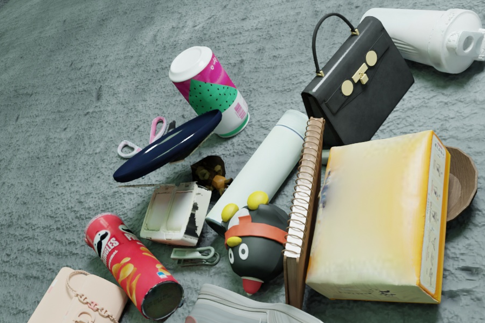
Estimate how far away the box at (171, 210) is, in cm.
80.1
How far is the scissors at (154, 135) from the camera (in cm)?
104.9
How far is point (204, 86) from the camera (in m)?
0.867
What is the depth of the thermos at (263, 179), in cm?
78.5
